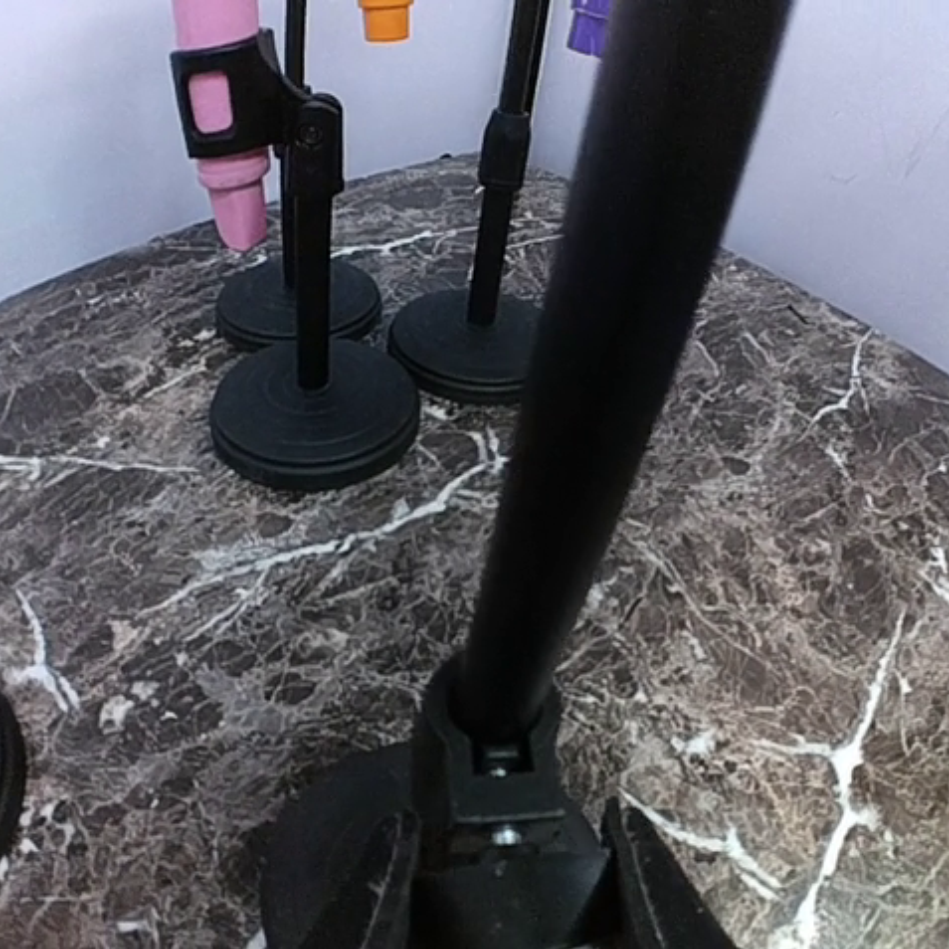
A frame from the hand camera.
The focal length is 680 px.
<question>Is the pole at (687, 64) inside 48 mm of the manipulator's finger tips?</question>
<answer>Nope</answer>
<question>How far do I shift left or right to line up with the stand at (444, 844)? [mm]</question>
<answer>left: 9</answer>
<question>For this image, determine the depth of the stand at (444, 844). [mm]</question>
<answer>77</answer>
